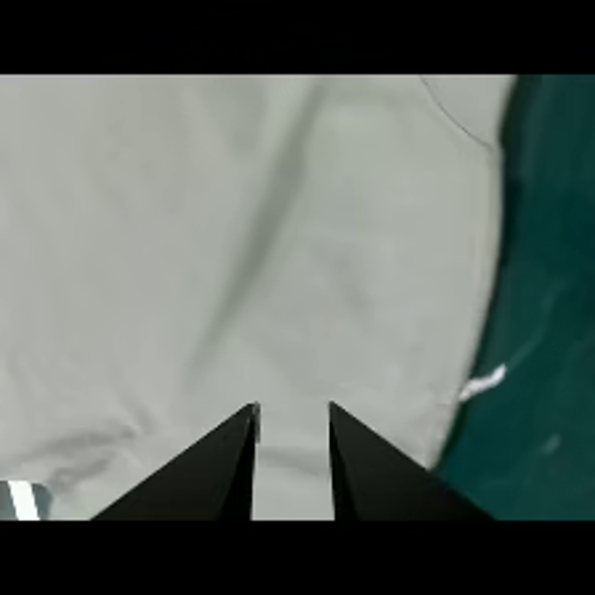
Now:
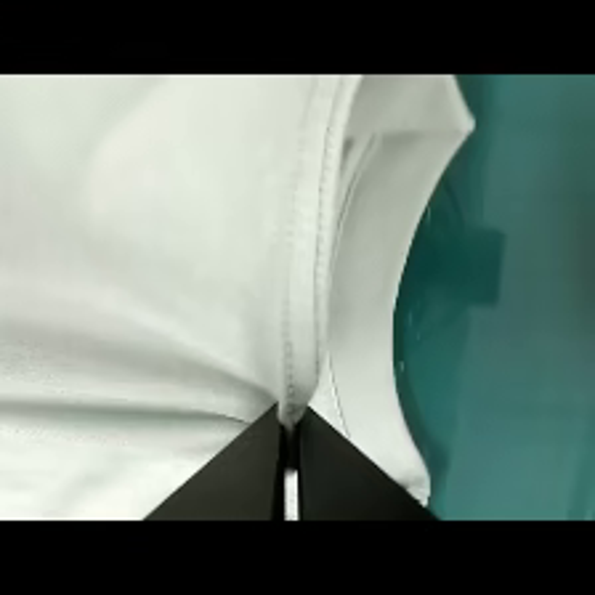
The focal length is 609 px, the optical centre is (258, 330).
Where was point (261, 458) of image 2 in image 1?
on the gripper
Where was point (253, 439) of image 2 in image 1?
on the gripper
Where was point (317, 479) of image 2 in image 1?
on the gripper
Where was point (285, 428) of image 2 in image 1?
on the gripper
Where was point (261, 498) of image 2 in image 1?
on the gripper
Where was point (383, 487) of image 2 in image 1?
on the gripper
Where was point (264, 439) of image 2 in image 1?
on the gripper
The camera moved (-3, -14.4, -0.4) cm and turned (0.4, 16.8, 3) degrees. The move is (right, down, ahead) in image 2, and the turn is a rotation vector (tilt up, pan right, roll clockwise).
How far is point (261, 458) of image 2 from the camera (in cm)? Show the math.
Same point in image 1: it moves with the camera, so can't triangulate
Depth ~ 12.9 cm
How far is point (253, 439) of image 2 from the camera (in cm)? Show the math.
Same point in image 1: it moves with the camera, so can't triangulate
Depth ~ 14.0 cm
